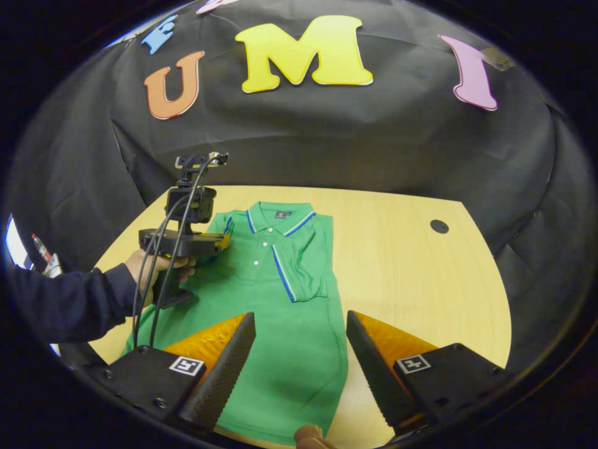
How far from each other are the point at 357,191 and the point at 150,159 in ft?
2.810

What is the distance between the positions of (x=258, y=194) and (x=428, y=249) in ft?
1.672

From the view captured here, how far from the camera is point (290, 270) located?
36.5 centimetres

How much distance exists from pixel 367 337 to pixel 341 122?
52.1 cm

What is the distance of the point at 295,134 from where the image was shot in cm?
50.8

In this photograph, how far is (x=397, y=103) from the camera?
0.366m

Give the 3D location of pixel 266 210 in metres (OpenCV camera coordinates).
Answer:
(-0.089, -0.044, 0.538)

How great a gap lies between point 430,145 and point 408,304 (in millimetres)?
458

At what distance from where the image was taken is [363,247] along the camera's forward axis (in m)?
0.405

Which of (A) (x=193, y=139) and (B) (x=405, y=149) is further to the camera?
(A) (x=193, y=139)

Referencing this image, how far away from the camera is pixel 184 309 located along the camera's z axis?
0.979ft

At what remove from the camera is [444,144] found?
40.0 cm

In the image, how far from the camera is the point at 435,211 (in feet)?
1.579

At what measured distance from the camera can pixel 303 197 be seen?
0.583 m

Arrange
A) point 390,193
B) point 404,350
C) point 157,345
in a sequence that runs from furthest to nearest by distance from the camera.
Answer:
point 390,193, point 157,345, point 404,350

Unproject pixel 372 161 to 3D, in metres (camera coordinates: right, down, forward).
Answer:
(0.206, -0.202, 0.513)

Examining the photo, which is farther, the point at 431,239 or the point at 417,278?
the point at 431,239

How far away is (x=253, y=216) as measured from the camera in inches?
20.14

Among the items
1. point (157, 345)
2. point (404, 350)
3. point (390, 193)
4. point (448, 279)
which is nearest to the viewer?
point (404, 350)

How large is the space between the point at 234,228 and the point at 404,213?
449mm

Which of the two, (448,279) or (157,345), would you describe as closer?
(157,345)

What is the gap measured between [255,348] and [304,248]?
0.243 m

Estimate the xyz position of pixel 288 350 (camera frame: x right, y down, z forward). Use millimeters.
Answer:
(-16, 215, 246)
